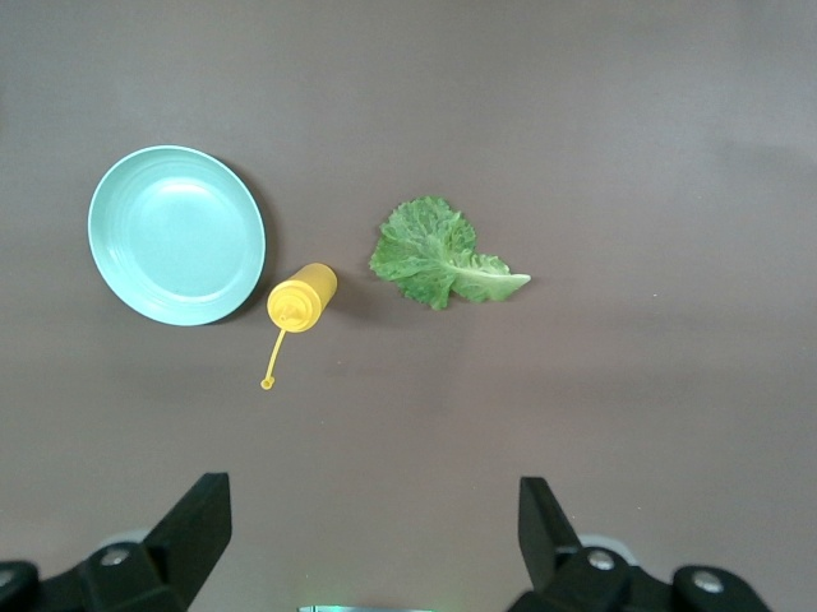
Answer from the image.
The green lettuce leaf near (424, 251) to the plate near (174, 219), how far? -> 0.287 meters
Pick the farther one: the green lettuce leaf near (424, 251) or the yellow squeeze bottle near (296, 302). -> the green lettuce leaf
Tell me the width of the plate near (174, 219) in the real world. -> 0.194 meters
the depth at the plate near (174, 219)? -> 0.560 meters
